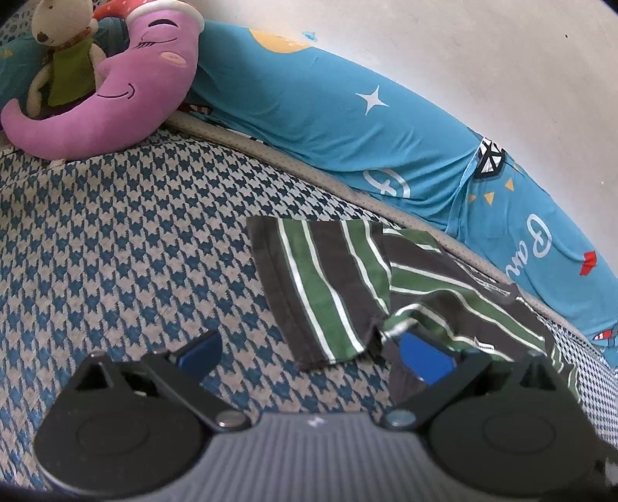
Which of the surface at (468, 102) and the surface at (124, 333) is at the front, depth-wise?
the surface at (124, 333)

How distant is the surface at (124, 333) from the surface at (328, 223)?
approx. 24.6 cm

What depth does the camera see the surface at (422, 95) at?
approx. 40.5 cm

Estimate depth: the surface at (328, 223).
approx. 33.7 cm

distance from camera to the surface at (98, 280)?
approx. 19.3 cm

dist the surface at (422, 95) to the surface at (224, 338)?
approx. 46.8 cm

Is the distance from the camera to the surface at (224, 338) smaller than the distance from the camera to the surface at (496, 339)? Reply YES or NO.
YES

